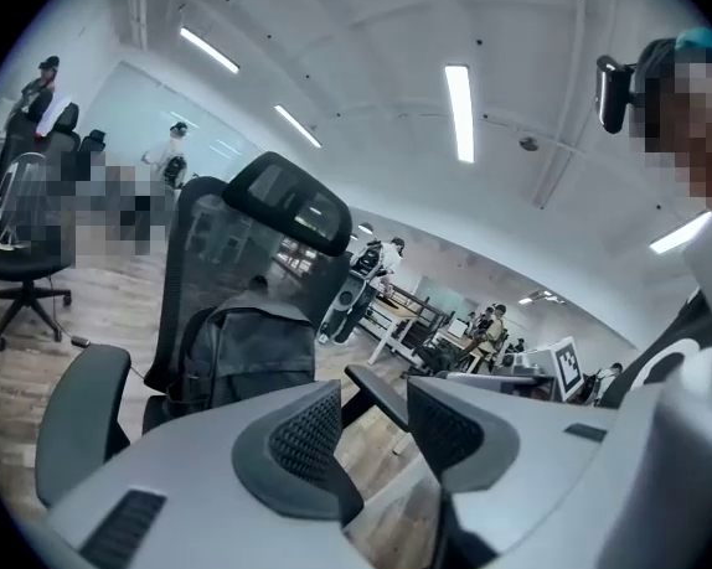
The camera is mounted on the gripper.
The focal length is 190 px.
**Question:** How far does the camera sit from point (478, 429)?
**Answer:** Approximately 4.9 centimeters

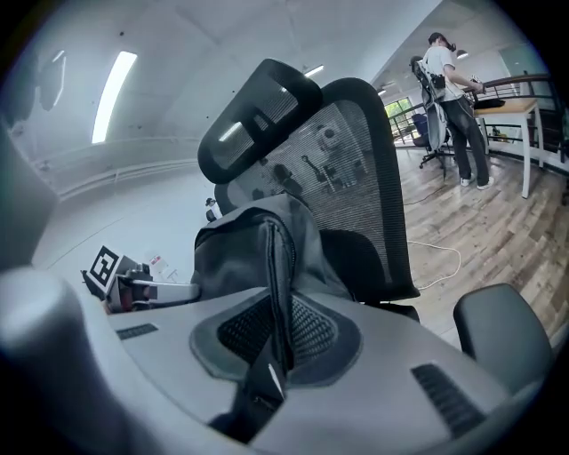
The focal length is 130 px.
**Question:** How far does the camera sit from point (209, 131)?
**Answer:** Approximately 31.4 centimeters

